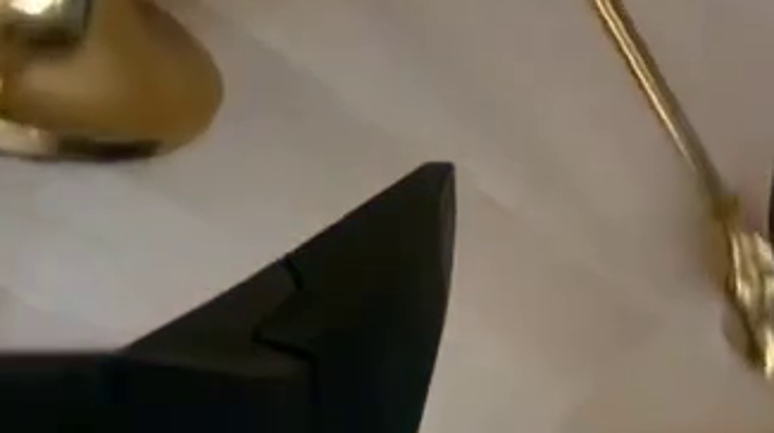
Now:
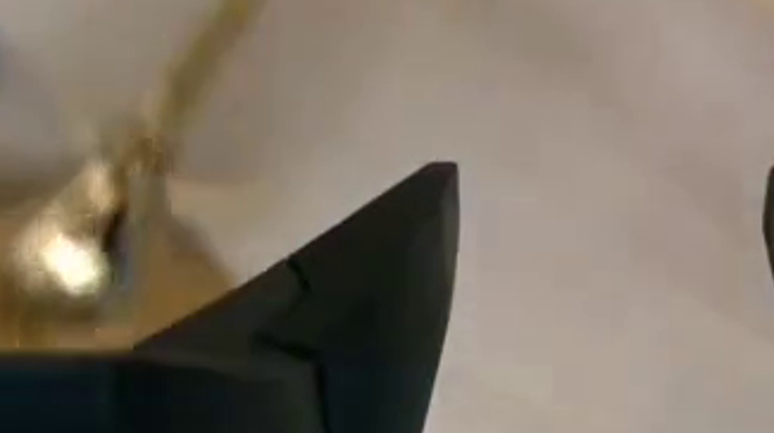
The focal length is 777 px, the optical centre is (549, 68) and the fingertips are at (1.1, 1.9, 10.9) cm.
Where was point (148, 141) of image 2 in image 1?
out of view
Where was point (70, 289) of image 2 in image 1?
[30, 11]
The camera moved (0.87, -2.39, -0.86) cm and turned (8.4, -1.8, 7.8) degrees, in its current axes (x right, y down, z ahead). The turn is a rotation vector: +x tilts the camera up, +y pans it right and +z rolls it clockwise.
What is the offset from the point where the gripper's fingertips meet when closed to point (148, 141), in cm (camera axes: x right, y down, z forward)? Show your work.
Same point in image 1: out of view, so can't triangulate
Depth ≈ 16.6 cm
Right of the camera = (x − centre x) × depth ÷ focal length = (148 − 549) × 16.6 ÷ 777 = -8.6 cm
Down from the camera = (y − centre y) × depth ÷ focal length = (141 − 68) × 16.6 ÷ 777 = 1.6 cm
From the fingertips = (right, down, depth) − fingertips = (-8.6, 1.6, 16.6) − (1.1, 1.9, 10.9) = (-9.7, -0.3, 5.7) cm
Between the fingers? no
